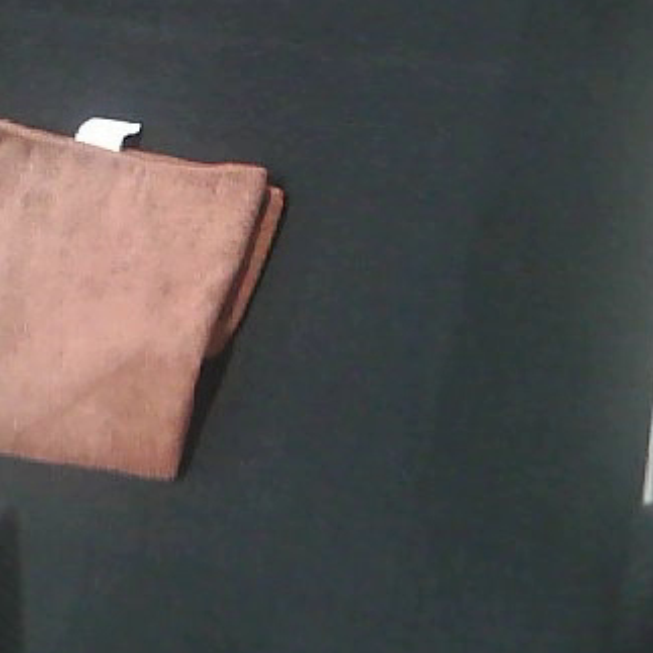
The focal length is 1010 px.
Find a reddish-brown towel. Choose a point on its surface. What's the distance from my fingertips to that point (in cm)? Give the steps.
Where the fingertips would meet: at (323, 580), depth ≈ 12.0 cm
Reddish-brown towel: at (81, 271), depth ≈ 49.7 cm
Forward = object depth − fingertip depth = 49.7 − 12.0 = 37.7 cm
Right of the fingertips ≈ -11.8 cm
Down from the fingertips ≈ -5.4 cm
Distance = √(forward² + right² + down²) = √(37.7² + (-11.8)² + (-5.4)²) = 39.9 cm
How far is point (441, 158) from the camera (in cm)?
50.7
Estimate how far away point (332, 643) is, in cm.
41.2
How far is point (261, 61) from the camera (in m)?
0.550
